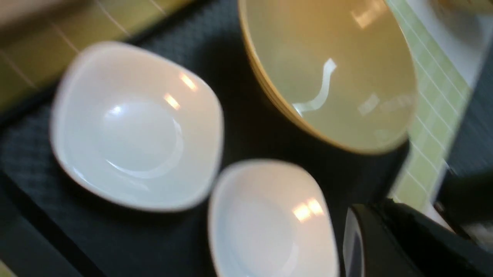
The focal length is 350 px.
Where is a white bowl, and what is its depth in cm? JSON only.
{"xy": [136, 127], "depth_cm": 30.5}
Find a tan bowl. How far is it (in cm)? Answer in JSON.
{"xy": [329, 55], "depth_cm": 44.4}
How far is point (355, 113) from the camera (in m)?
0.425
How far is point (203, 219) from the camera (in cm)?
31.2
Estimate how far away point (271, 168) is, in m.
0.339
